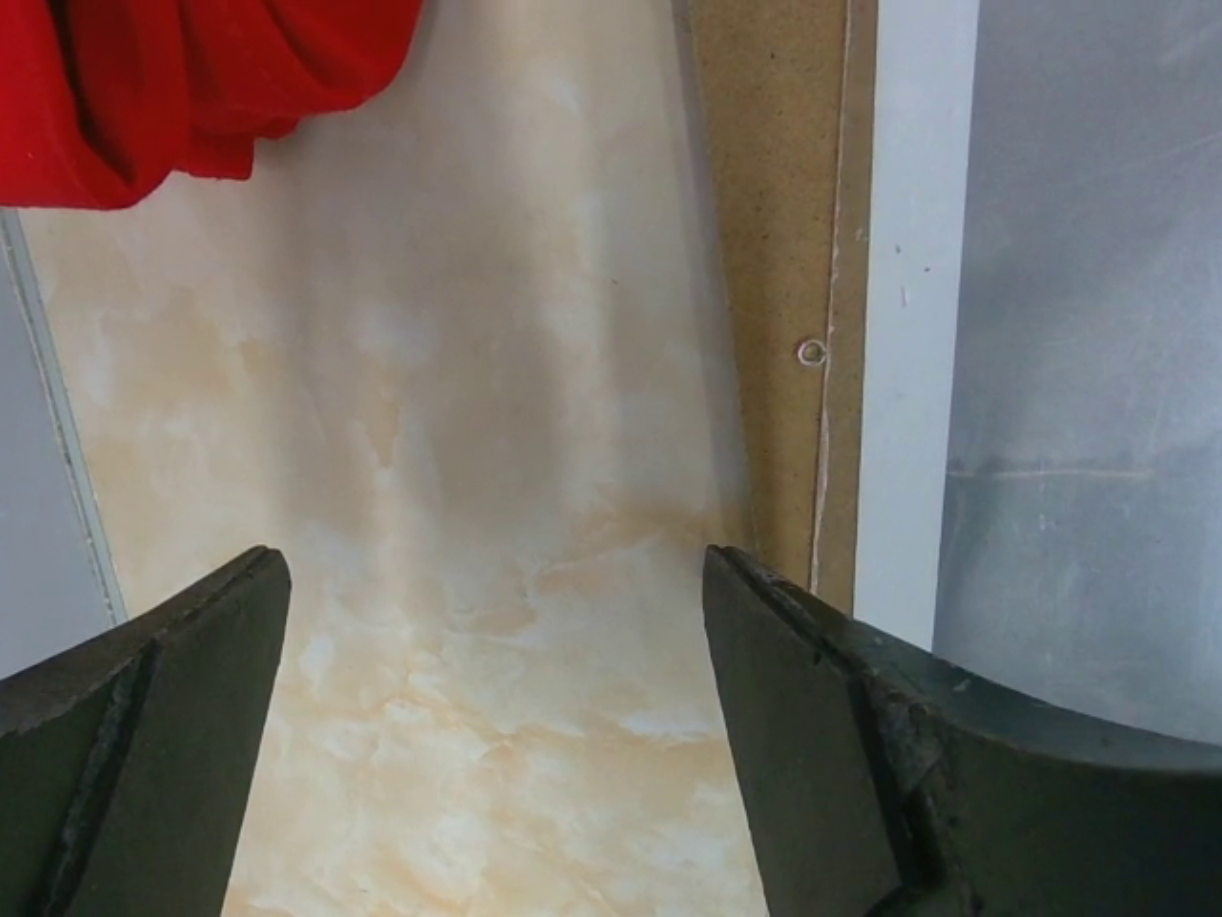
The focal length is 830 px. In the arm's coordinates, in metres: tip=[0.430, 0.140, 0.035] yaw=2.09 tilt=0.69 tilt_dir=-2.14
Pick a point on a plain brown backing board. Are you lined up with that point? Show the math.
Plain brown backing board: pixel (781, 48)
Where the gripper would land, going straight down: (523, 536)
Gap right in the image: about 0.041 m
Gap up in the image: about 0.085 m
Image right, in the arm's axes = (cos(yaw), sin(yaw)) = (cos(2.09), sin(2.09)) = (-0.496, 0.868)
Image up, in the arm's axes = (-sin(yaw), cos(yaw)) = (-0.868, -0.496)
Move = gap right * image right + gap up * image up = 0.041 * (-0.496, 0.868) + 0.085 * (-0.868, -0.496) = (-0.094, -0.007) m
Target = tip + move = (0.430, 0.140) + (-0.094, -0.007) = (0.336, 0.133) m
Length of the move = sqrt((-0.094)^2 + (-0.007)^2) = 0.094 m
Lined up (within 0.02 m)? 0.094 >= 0.02, so no
